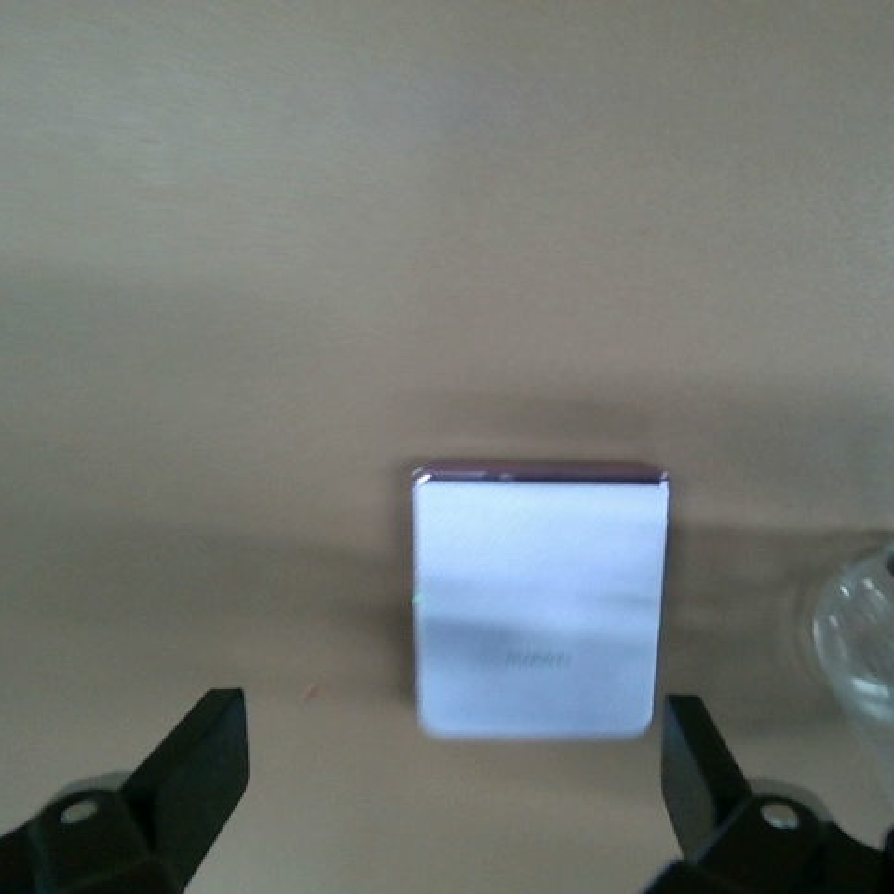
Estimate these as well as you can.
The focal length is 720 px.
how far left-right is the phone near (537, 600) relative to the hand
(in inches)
0.8 right

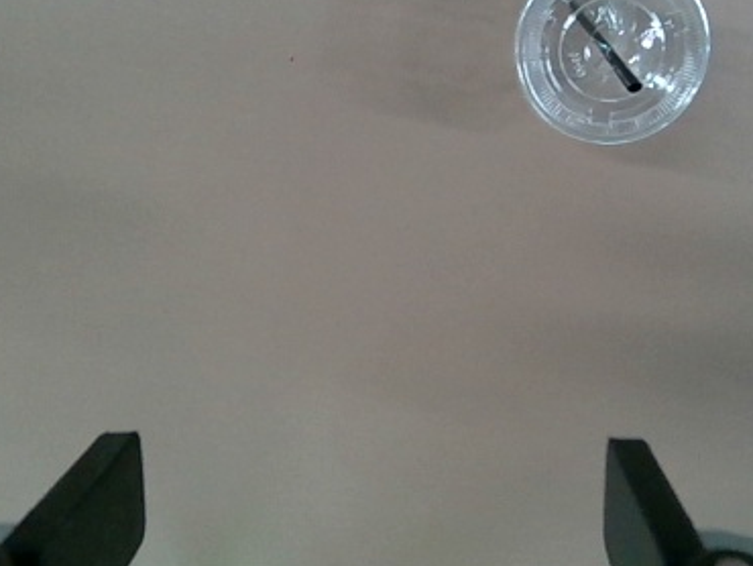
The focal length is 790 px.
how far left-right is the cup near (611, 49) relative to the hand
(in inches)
4.1 right

